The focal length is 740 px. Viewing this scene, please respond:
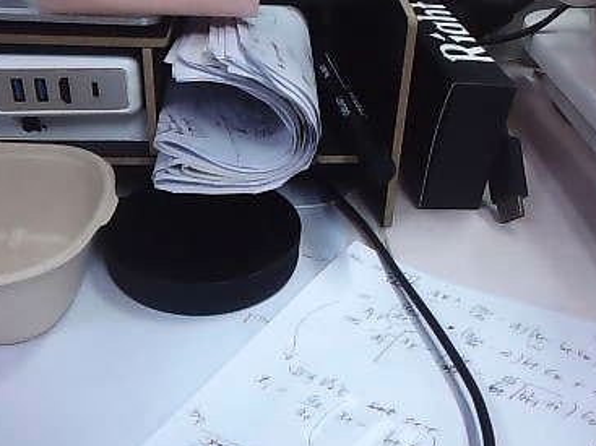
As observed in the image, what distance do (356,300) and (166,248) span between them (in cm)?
9.5

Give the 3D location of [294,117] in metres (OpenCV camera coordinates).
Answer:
(-0.001, -0.049, 0.338)

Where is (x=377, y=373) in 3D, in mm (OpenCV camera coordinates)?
(34, 64, 319)

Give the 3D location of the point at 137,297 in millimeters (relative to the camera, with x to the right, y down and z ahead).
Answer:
(-76, 35, 349)

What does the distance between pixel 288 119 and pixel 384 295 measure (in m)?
0.098

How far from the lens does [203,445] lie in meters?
0.283

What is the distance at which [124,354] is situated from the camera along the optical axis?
322 millimetres

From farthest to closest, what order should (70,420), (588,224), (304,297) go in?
(588,224), (304,297), (70,420)

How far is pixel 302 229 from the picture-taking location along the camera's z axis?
1.339 feet

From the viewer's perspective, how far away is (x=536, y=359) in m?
0.332

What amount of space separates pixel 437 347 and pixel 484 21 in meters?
0.310

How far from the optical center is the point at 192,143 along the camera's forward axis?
1.137ft

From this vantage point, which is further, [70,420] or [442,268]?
[442,268]

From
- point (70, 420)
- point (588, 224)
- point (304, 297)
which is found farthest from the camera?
point (588, 224)

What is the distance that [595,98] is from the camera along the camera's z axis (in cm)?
43.1

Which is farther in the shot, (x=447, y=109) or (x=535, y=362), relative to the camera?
(x=447, y=109)

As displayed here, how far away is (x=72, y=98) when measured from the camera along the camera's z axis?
1.186ft

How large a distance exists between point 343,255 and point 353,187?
0.063 meters

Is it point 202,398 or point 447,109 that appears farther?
point 447,109

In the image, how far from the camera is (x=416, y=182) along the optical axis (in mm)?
427

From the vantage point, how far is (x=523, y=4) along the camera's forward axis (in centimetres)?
54.2

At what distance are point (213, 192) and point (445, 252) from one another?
13.1 centimetres

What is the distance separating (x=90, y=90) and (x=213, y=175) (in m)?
0.077
